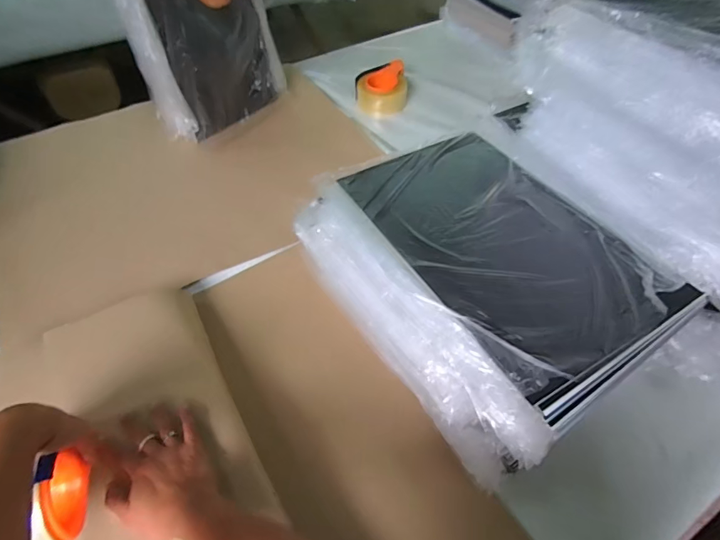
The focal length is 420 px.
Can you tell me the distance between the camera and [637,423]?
557 millimetres

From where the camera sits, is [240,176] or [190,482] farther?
[240,176]

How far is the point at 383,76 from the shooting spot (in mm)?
1042

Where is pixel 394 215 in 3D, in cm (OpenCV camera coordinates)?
(4.5, -7.2, 54.8)

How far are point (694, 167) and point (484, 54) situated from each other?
0.99 m

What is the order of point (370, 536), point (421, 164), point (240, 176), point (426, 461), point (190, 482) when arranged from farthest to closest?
point (240, 176) → point (421, 164) → point (426, 461) → point (370, 536) → point (190, 482)

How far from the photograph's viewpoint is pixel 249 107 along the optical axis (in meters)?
0.95

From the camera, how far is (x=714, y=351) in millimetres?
510

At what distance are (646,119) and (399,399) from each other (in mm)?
463

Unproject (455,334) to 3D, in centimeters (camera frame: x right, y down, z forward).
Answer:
(10.0, 6.7, 44.3)

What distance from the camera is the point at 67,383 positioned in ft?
1.83

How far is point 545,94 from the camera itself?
0.59m

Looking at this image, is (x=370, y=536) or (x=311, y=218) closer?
(x=370, y=536)

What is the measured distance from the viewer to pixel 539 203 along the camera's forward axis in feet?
1.84

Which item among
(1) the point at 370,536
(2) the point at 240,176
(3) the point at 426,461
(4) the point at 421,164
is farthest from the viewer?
(2) the point at 240,176

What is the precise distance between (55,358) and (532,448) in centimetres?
59.7

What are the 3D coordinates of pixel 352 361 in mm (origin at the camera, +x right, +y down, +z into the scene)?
(-12, 143, 648)

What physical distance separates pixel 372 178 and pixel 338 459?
0.38 meters

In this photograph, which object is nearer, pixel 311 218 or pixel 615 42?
pixel 615 42

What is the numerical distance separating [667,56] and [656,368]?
1.284 feet

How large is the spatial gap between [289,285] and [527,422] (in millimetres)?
414

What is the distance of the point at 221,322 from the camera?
64.9 cm

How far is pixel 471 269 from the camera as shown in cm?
49.4
